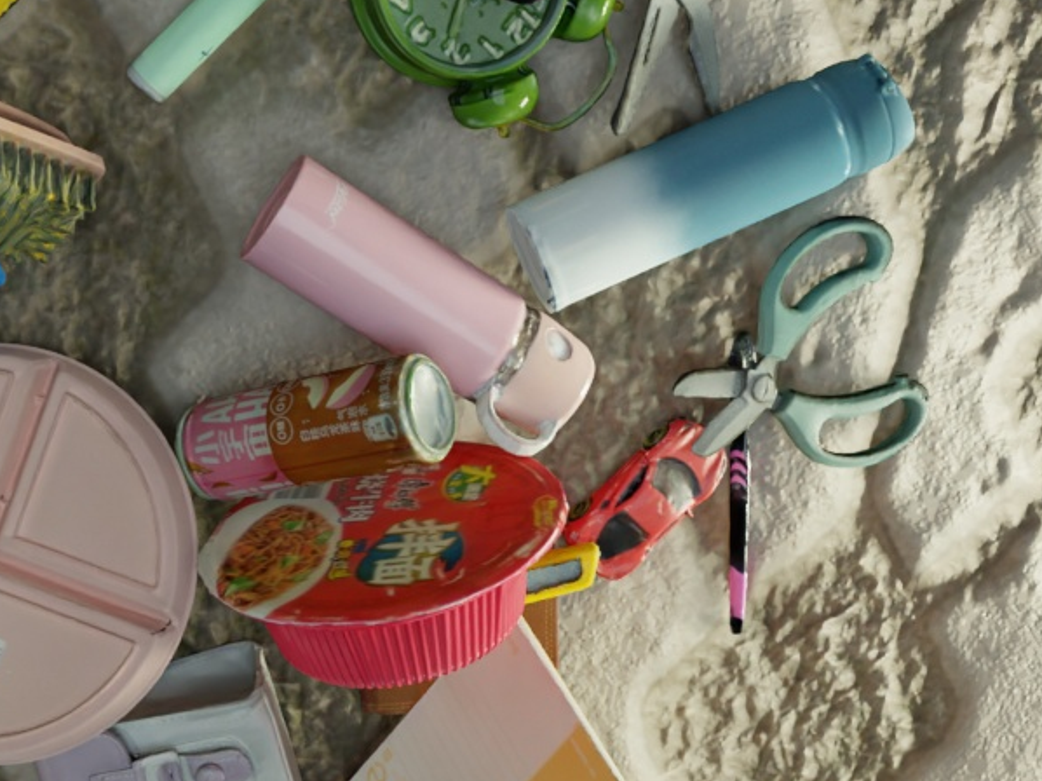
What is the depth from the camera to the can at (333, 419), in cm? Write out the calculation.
Opposite edges: (177, 453), (457, 402)
Physical span across the view ≈ 15.1 cm
Span in the image = sqrt((457 - 177)^2 + (453 - 402)^2) = 285 px
Focal length ≈ 1600 px
Depth = focal length * physical span / span in the image = 1600 * 15.1 / 285 = 84.8 cm
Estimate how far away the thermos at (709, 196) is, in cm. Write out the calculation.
Opposite edges: (521, 267), (903, 96)
Physical span across the view ≈ 22.7 cm
Span in the image = sqrt((903 - 521)^2 + (267 - 96)^2) = 419 px
Depth = focal length * physical span / span in the image = 1600 * 22.7 / 419 = 86.7 cm
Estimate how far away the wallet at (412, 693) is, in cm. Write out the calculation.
Opposite edges: (359, 697), (558, 627)
Physical span across the view ≈ 12.3 cm
Span in the image = sqrt((558 - 359)^2 + (697 - 627)^2) = 211 px
Depth = focal length * physical span / span in the image = 1600 * 12.3 / 211 = 93.3 cm
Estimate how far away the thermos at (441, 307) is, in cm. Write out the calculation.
Opposite edges: (271, 195), (571, 416)
Physical span across the view ≈ 20.1 cm
Span in the image = sqrt((571 - 271)^2 + (416 - 195)^2) = 373 px
Depth = focal length * physical span / span in the image = 1600 * 20.1 / 373 = 86.2 cm
